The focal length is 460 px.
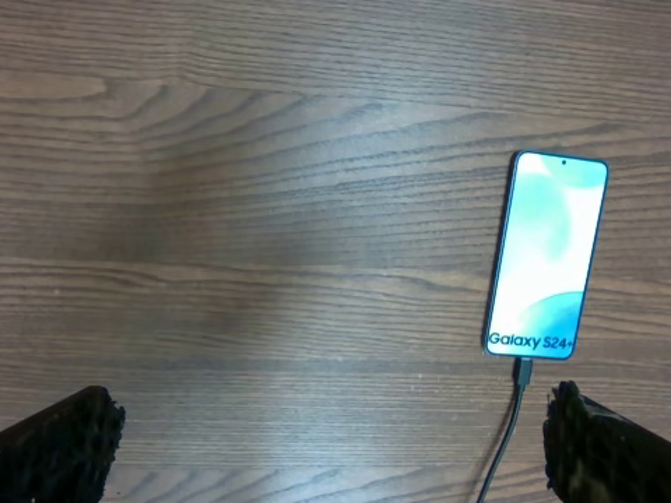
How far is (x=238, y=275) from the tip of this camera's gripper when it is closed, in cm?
24.5

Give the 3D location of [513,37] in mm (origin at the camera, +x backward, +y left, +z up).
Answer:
(-326, -129, 155)

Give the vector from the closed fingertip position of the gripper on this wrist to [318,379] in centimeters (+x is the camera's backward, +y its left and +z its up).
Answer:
(-25.3, 1.3, -6.4)

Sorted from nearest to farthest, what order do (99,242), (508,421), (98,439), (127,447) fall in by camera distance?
(98,439), (99,242), (127,447), (508,421)

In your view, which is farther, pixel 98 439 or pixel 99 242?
pixel 99 242

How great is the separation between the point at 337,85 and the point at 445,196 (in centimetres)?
11.1

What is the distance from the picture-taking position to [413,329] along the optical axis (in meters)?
0.350

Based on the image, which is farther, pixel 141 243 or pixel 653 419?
pixel 653 419

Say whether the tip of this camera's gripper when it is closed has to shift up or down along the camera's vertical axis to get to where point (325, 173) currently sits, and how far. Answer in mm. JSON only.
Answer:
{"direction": "up", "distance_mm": 89}

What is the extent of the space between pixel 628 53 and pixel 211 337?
14.81 inches

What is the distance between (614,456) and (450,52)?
306 millimetres

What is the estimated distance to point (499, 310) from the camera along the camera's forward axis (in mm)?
348

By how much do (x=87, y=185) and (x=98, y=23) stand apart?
4.17 inches

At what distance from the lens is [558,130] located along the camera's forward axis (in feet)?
1.114

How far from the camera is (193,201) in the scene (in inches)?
12.52

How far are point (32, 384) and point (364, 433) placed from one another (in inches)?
9.75

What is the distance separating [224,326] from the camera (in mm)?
334

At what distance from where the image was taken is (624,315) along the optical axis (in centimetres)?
36.9

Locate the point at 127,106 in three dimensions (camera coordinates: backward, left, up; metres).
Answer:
(-0.304, 0.139, 0.097)

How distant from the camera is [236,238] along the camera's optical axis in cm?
32.5

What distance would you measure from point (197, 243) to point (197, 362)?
8.9cm

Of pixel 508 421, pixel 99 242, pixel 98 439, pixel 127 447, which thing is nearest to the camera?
pixel 98 439

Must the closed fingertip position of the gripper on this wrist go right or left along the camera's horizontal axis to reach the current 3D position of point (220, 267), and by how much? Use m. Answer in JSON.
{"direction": "left", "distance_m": 0.082}

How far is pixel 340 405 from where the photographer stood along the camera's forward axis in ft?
1.158

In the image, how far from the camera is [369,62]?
12.49 inches

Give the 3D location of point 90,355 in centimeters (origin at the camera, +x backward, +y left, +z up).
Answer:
(-32.6, 17.7, -7.5)
